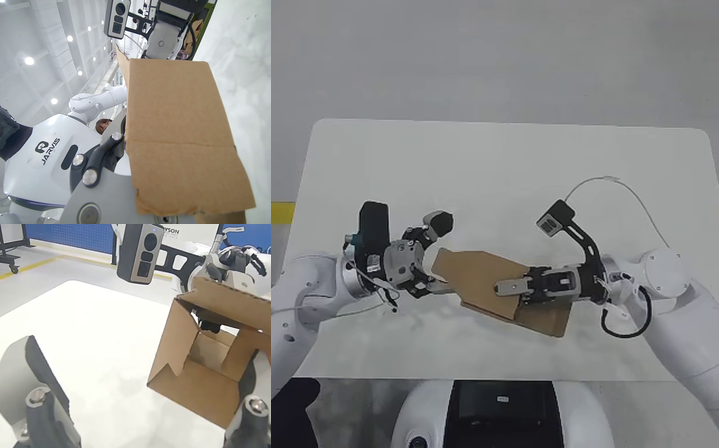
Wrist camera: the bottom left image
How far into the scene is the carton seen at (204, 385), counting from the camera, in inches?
Approximately 5.5 in

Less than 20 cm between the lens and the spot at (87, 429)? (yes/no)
No

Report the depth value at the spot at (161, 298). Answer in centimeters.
Approximately 235.1 cm

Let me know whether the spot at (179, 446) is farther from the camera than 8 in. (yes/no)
Yes

